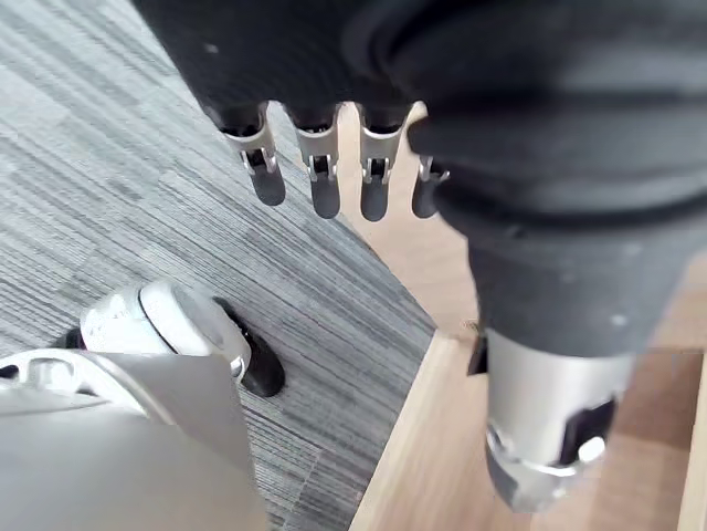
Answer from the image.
Prompt: Quick one: the spot at <408, 288> or the spot at <559, 304>, which is farther out from the camera? Return JSON.
Response: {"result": "spot at <408, 288>"}

Prompt: From this vantage point, how far off is the spot at <66, 83>? Use mm. Return JSON.
Response: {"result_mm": 486}

Prompt: how far is the spot at <308, 498> from the spot at <282, 134> in real life
Use mm. Return JSON.
Response: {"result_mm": 650}

Prompt: Depth reading at the spot at <129, 115>? Use mm. Return JSON.
Response: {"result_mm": 518}

